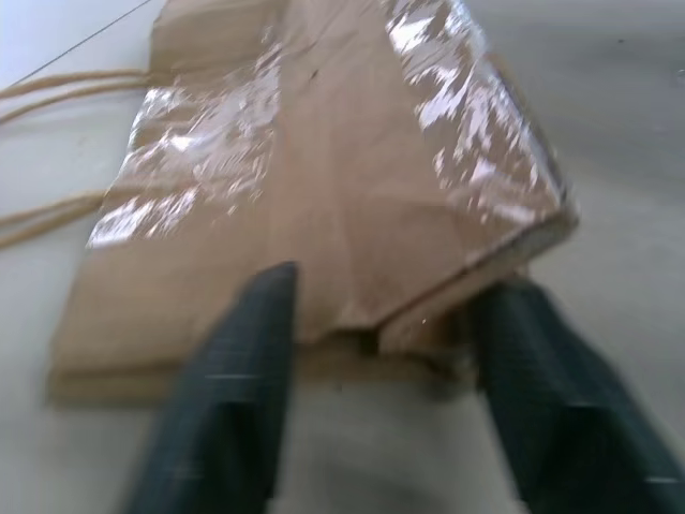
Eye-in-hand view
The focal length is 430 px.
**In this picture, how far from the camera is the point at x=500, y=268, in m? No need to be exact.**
0.08 meters

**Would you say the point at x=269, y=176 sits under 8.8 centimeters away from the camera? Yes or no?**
No

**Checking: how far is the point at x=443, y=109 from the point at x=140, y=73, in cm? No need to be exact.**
17 centimeters

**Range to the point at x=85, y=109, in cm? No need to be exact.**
19 centimeters

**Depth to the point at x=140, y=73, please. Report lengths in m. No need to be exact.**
0.21 meters

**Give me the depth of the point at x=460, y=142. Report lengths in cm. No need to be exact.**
10 centimeters

